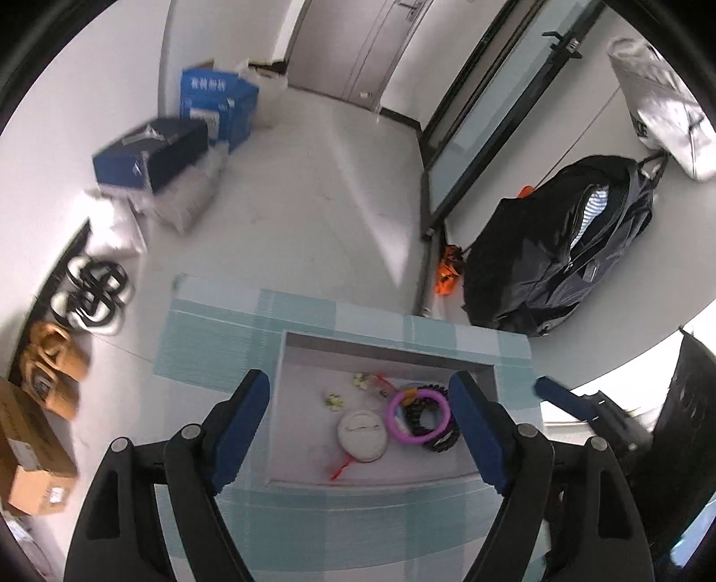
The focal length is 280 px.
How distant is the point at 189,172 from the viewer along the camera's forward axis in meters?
0.679

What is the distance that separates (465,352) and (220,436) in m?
0.284

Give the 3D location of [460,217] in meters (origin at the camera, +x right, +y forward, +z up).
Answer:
(0.377, 0.929, 0.324)

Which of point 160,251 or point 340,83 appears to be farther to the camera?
point 340,83

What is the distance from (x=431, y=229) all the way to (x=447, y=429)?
937mm

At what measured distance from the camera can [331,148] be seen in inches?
49.45

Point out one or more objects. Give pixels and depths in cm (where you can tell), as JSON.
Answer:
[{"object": "black coiled band", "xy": [443, 443]}, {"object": "white round disc", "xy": [361, 437], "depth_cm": 20.6}]

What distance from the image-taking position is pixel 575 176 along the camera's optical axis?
343 millimetres

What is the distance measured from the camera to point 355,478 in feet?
0.629

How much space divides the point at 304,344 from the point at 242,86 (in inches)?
47.47

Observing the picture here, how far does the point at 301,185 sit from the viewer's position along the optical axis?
101.8 centimetres

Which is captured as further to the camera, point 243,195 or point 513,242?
point 243,195

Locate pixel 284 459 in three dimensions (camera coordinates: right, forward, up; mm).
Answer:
(-55, 180, -116)

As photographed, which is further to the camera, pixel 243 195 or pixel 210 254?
pixel 243 195

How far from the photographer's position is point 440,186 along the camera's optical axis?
3.643ft

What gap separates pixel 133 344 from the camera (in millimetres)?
508

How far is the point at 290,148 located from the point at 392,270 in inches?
31.05

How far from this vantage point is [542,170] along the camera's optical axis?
0.567 metres
